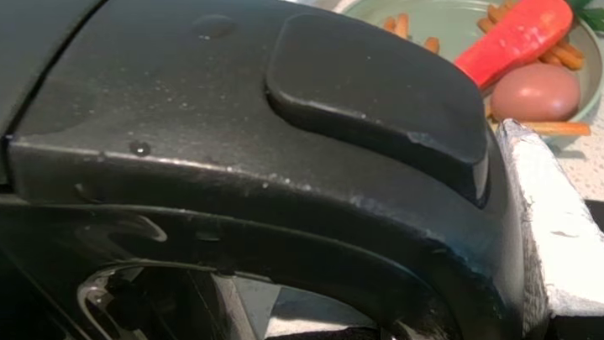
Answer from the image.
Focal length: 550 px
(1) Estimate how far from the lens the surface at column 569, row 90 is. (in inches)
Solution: 12 inches.
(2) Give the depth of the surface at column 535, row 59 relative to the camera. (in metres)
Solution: 0.35 metres.
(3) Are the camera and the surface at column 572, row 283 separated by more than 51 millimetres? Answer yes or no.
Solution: Yes.
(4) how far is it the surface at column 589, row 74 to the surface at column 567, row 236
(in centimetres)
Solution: 31 centimetres.
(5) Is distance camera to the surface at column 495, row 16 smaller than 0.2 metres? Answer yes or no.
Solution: No.
